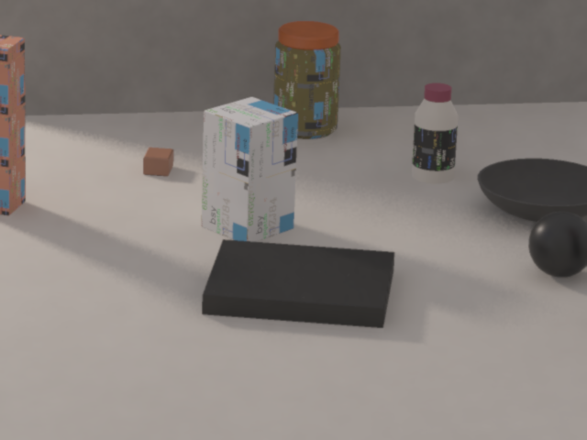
* **camera range to the jar at (308, 76):** 2.7m.
* **depth at the box at (249, 170):** 2.4m.
* **the surface at (352, 261) depth estimate:** 2.4m.
* **camera depth of the bowl at (536, 187):** 2.6m.
